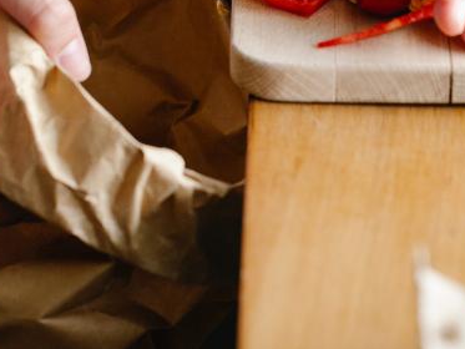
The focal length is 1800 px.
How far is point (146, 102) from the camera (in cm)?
79.9
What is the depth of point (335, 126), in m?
0.731
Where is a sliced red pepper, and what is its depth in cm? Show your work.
Pixel: (382, 28)
Edge pixels: (318, 47), (433, 10)
Size in pixels = sqrt((433 - 318)**2 + (47 - 10)**2) = 121 px
Actual size ~ 5.0 cm
Distance = focal length * actual size / size in pixels = 1800 * 5.0 / 121 = 74.4 cm
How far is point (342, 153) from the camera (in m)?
0.718
